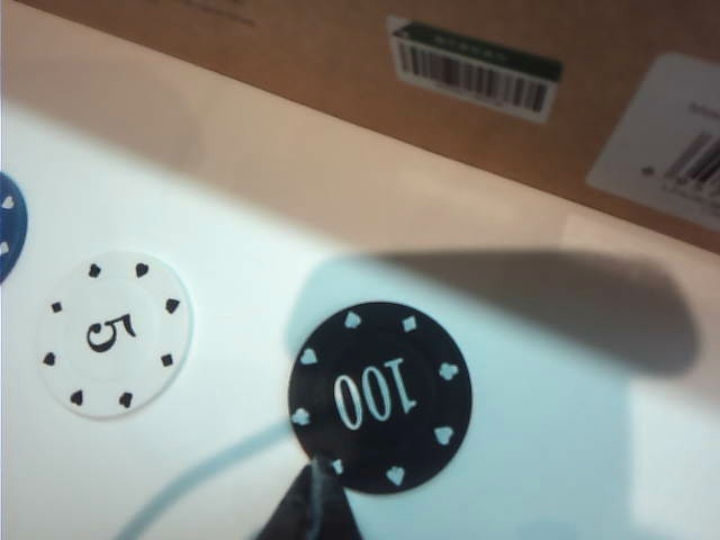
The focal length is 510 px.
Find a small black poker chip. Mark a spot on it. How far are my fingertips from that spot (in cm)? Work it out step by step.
Where the fingertips would meet: pixel (318, 467), depth: about 9.6 cm
Small black poker chip: pixel (380, 393), depth: about 10.6 cm
Ahead = object depth - fingertip depth = 10.6 - 9.6 = 1.0 cm
Right of the fingertips: about 1.2 cm
Down from the fingertips: about -1.1 cm
Total distance = sqrt(ahead^2 + right^2 + down^2) = sqrt(1.0^2 + 1.2^2 + (-1.1)^2) = 1.9 cm
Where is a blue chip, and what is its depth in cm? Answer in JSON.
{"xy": [14, 210], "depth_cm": 13.1}
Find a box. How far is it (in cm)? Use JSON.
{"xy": [586, 101], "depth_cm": 7.6}
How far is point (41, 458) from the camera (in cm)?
11.7
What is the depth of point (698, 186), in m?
0.083
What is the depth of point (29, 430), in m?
0.119
